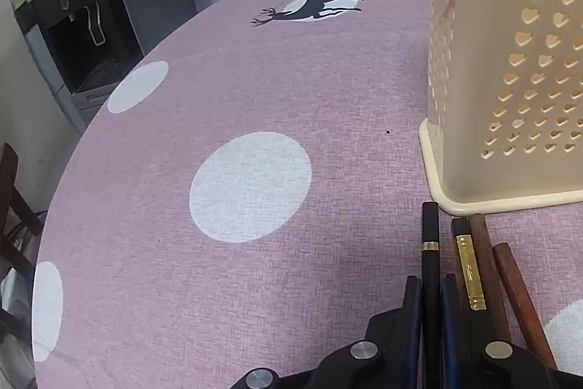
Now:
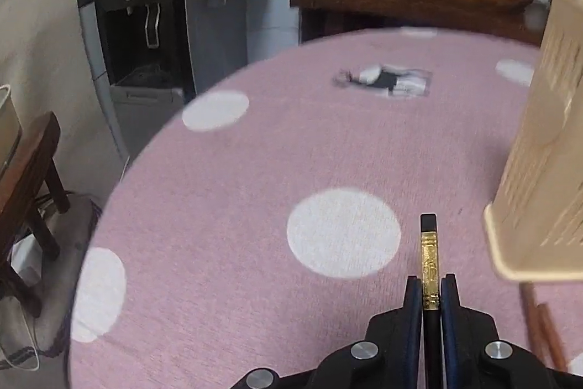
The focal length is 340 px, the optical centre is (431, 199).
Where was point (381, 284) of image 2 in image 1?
[285, 241]
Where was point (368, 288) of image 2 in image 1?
[270, 248]
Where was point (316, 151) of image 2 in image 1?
[227, 99]
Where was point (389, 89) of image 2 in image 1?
[315, 15]
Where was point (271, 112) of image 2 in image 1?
[188, 70]
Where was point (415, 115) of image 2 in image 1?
[342, 34]
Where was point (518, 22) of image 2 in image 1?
out of view
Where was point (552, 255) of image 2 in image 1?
[505, 173]
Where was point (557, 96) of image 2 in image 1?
out of view
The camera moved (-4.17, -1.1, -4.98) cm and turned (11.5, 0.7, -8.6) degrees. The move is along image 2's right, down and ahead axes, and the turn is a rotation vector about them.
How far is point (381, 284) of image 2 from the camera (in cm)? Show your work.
Same point in image 1: (285, 241)
Lens distortion: too large to triangulate
Depth by eye ~ 18.2 cm
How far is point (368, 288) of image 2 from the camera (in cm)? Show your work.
Same point in image 1: (270, 248)
Lens distortion: too large to triangulate
Depth by eye ~ 17.9 cm
